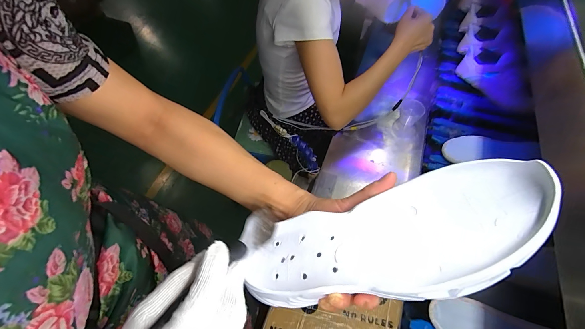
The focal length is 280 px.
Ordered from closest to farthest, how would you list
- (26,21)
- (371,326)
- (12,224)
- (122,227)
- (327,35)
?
(12,224), (26,21), (122,227), (371,326), (327,35)

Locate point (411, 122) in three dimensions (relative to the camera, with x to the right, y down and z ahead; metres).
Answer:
(0.325, -0.115, 0.756)

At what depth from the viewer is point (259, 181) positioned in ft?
1.066

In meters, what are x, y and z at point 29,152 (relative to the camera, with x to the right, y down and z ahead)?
(-0.165, -0.008, 0.174)

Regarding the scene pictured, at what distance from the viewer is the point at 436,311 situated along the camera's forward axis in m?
0.533

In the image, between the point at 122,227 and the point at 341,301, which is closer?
the point at 341,301

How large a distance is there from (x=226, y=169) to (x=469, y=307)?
51.5cm

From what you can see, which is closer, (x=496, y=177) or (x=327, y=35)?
(x=496, y=177)

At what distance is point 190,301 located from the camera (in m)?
0.188

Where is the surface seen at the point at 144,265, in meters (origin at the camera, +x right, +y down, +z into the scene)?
(-0.170, 0.116, 0.319)

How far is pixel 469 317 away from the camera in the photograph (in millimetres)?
507

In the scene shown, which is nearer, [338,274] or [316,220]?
[338,274]

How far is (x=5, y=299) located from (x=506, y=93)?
3.547 feet

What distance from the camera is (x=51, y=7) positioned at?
0.690 feet

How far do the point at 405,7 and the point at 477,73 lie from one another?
0.344 m

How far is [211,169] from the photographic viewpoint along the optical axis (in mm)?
330

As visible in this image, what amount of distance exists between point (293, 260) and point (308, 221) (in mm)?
40

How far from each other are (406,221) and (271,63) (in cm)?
59.4

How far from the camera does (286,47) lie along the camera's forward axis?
2.250ft

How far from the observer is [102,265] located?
0.902 feet

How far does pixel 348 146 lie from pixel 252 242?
543mm

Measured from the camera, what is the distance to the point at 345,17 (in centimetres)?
116.9

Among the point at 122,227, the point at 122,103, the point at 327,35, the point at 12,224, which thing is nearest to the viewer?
the point at 12,224
